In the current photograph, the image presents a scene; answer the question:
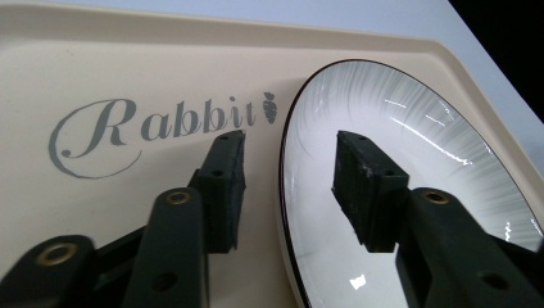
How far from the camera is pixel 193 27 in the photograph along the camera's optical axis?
0.134 metres

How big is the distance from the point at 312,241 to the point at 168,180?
63 mm

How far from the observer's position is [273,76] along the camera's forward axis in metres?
0.158

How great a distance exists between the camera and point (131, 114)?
0.364ft

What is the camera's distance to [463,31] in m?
0.399

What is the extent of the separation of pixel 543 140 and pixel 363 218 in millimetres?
421

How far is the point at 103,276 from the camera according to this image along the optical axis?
0.060m

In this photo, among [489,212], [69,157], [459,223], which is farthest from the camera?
[489,212]

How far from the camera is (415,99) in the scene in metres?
0.187

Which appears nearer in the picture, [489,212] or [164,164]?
[164,164]

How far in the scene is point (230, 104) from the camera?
0.446ft

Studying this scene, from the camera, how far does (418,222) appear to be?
0.218ft

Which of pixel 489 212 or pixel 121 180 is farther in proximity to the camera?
pixel 489 212

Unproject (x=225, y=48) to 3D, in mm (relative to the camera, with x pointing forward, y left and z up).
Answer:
(149, 25, 57)

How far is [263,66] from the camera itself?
157 millimetres

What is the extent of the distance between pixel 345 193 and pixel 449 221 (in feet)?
0.121

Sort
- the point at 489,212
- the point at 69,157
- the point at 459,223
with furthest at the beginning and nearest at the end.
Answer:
the point at 489,212
the point at 69,157
the point at 459,223

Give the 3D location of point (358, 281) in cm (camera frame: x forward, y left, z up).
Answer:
(11.2, -3.5, -5.2)

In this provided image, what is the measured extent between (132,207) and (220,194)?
41 mm

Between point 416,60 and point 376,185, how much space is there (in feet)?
0.768

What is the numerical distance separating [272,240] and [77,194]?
0.072 m

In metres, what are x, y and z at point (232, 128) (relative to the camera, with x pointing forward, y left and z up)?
(0.131, 0.018, 0.012)
